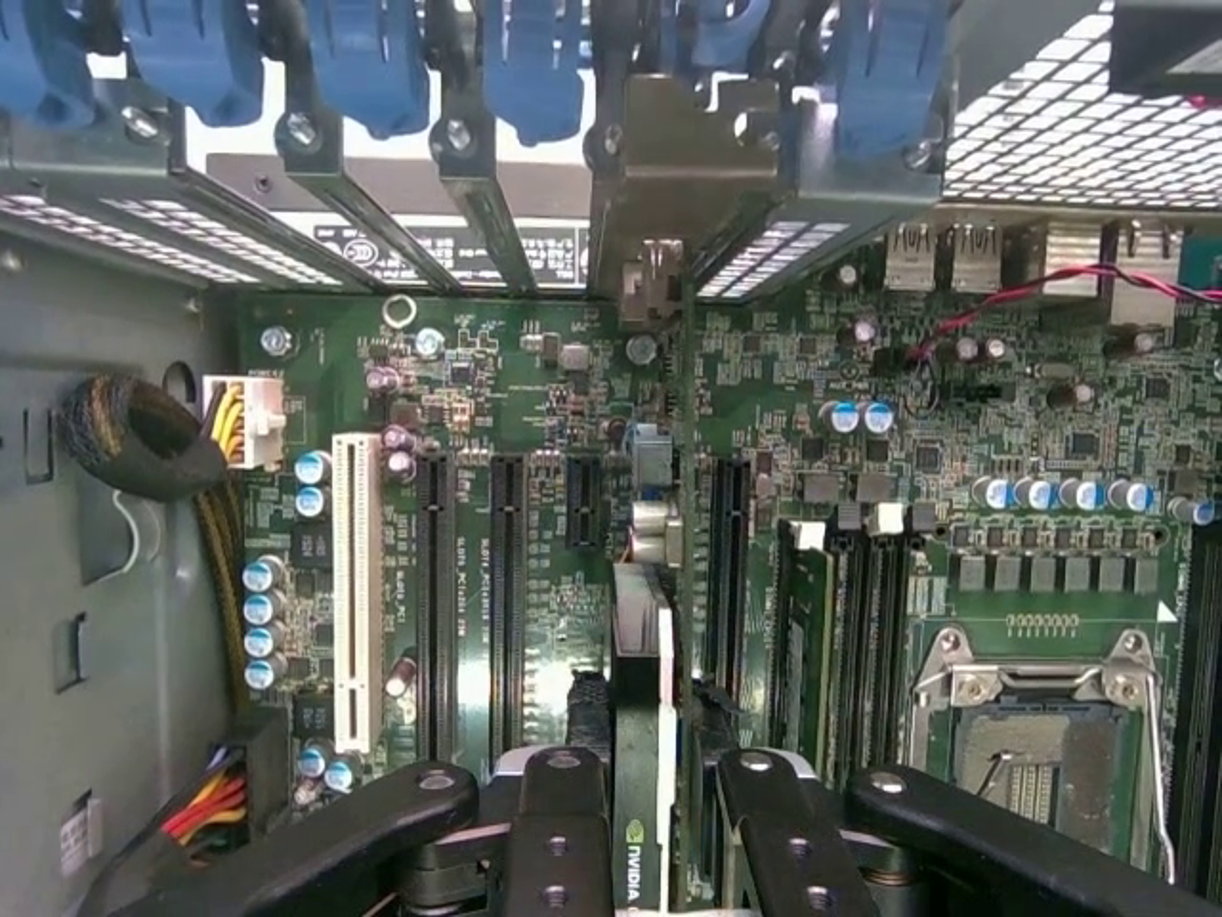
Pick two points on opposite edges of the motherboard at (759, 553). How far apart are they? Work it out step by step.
Physical size ≈ 27.4 cm
Edge pixels: (246, 519), (1187, 583)
Apparent size = √((1187 − 246)² + (583 − 519)²) = 943 px
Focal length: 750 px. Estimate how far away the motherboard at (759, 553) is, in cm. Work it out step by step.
Depth = focal length × physical size ÷ apparent size = 750 × 27.4 ÷ 943 = 21.8 cm
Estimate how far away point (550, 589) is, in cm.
21.4
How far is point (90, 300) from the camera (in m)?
0.154
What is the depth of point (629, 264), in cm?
16.4
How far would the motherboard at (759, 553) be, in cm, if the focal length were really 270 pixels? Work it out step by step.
Depth = focal length × physical size ÷ apparent size = 270 × 27.4 ÷ 943 = 7.8 cm
